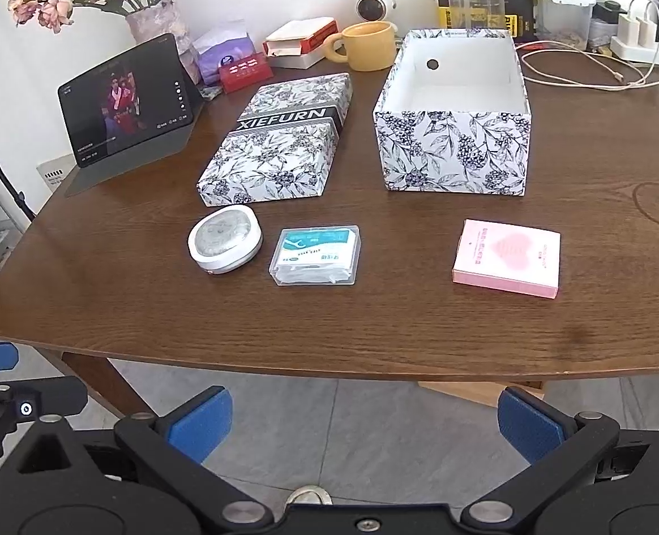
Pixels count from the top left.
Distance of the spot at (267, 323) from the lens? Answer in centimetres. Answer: The spot at (267, 323) lies at roughly 40.6 centimetres from the camera.
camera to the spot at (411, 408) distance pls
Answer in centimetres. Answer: The camera is separated from the spot at (411, 408) by 97.9 centimetres.
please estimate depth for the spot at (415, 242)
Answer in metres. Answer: The estimated depth of the spot at (415, 242) from the camera is 0.424 metres.
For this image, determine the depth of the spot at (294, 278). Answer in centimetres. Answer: Measured from the camera, the spot at (294, 278) is 42.0 centimetres away.
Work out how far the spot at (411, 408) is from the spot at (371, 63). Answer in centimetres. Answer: The real-world distance between the spot at (411, 408) and the spot at (371, 63) is approximately 78.0 centimetres.
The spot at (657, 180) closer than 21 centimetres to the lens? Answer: No
